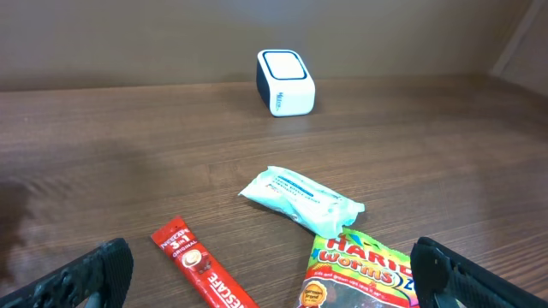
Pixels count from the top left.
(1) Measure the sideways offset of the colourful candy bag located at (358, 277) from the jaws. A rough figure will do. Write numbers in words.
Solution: Right by seven centimetres
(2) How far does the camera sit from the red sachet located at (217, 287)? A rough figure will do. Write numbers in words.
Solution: Twenty-four centimetres
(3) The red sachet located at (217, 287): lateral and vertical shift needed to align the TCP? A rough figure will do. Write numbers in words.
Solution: Left by five centimetres, down by fourteen centimetres
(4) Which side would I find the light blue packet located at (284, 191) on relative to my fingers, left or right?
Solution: Right
